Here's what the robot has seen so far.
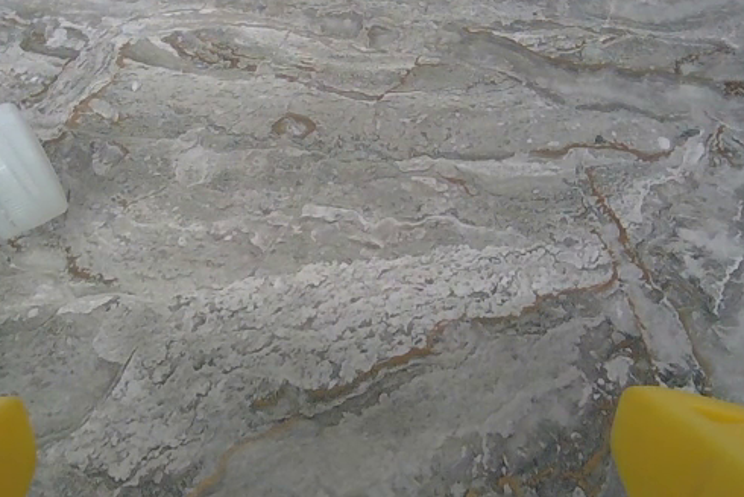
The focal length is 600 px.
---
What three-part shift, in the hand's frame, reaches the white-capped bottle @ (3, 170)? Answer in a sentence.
The fingertips need to go 8 cm left, 2 cm up and 6 cm forward.
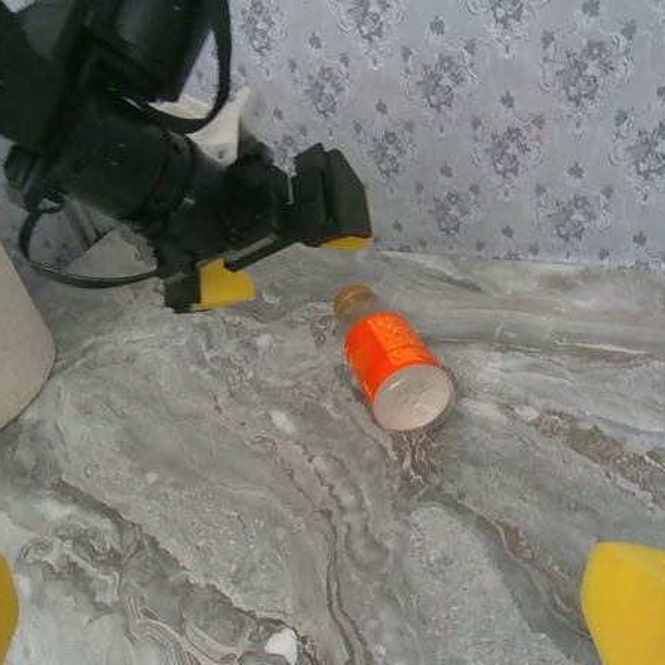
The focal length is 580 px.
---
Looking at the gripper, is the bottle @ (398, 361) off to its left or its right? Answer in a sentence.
Pretty sure it's right.
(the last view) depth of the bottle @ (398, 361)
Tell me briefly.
Close to 40 cm.
